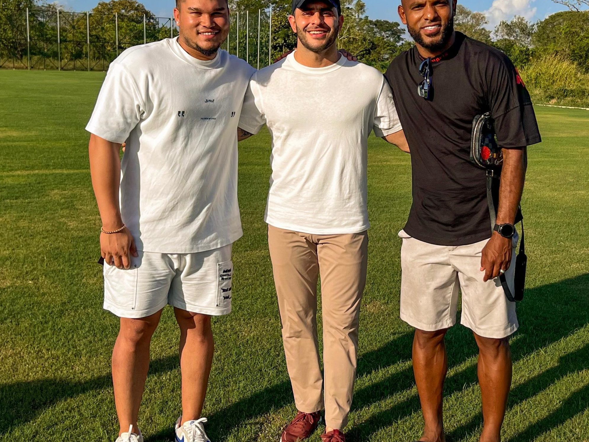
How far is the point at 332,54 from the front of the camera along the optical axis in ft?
9.89

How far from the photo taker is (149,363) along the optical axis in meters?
3.49

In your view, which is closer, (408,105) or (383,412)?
(408,105)

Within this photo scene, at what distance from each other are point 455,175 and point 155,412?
1926 mm

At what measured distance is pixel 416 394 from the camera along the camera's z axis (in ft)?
12.3

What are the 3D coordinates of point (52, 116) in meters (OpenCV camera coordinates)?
(-6.33, -2.75, 17.78)

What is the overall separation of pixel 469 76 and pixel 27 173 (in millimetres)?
8769

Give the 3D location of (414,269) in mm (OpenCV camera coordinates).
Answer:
(559, 224, 3103)

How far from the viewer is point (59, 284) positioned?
5506mm

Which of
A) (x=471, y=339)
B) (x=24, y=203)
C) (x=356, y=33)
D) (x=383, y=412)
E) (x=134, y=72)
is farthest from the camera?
(x=356, y=33)

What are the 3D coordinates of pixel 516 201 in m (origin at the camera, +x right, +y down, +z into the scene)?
(0.94, -0.08, 2.81)

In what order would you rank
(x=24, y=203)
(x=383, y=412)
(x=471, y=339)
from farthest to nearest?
(x=24, y=203) > (x=471, y=339) > (x=383, y=412)

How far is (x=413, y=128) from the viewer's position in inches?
118

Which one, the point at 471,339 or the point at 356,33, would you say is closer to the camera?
the point at 471,339

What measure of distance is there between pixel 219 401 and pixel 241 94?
165 centimetres

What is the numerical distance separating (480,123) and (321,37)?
785 mm

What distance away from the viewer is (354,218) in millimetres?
3086

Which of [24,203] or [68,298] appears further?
[24,203]

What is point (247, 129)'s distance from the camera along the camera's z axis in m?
3.27

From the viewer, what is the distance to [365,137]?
10.2 feet

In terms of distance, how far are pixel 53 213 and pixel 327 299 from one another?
5.57 m

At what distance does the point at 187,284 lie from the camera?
305cm

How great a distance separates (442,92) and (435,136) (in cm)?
20
